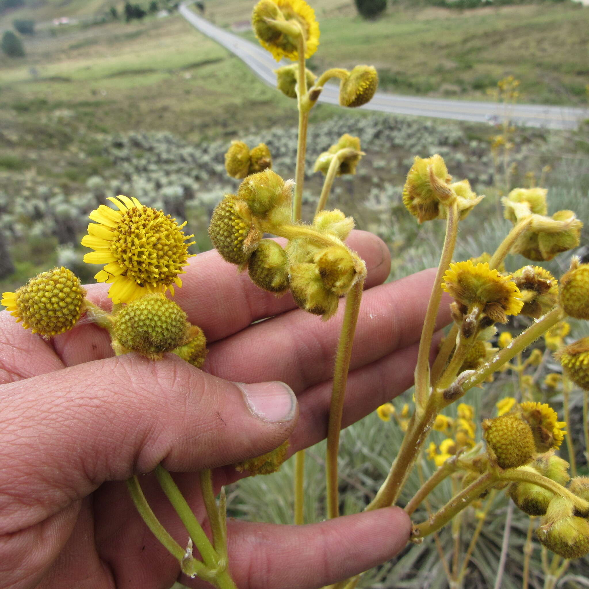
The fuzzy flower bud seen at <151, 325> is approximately 0.019m in width.
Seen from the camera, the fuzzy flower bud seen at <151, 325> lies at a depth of 0.139m.
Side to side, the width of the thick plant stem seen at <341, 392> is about 0.004m.
